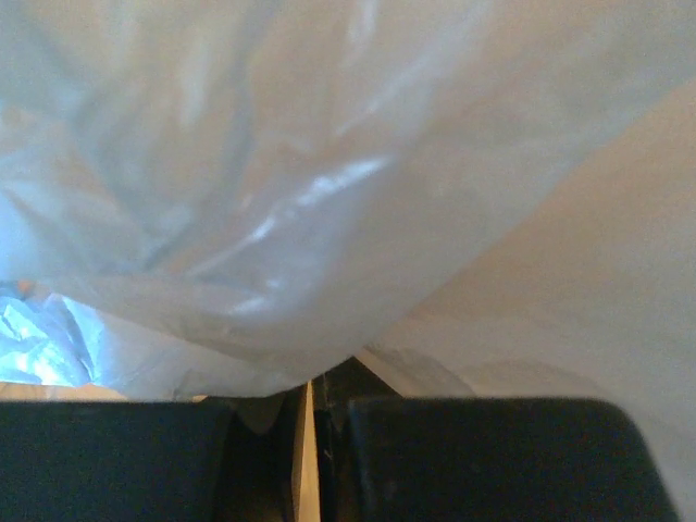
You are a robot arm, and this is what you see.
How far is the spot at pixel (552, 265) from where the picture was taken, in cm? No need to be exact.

Looks like 13 centimetres.

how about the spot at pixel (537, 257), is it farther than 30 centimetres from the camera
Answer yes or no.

No

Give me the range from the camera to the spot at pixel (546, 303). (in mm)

It's 132 millimetres away.

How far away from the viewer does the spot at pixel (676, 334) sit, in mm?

Roughly 134 millimetres from the viewpoint.

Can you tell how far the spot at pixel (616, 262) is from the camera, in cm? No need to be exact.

It's 12 centimetres away.

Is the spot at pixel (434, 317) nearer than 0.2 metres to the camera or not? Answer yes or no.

Yes

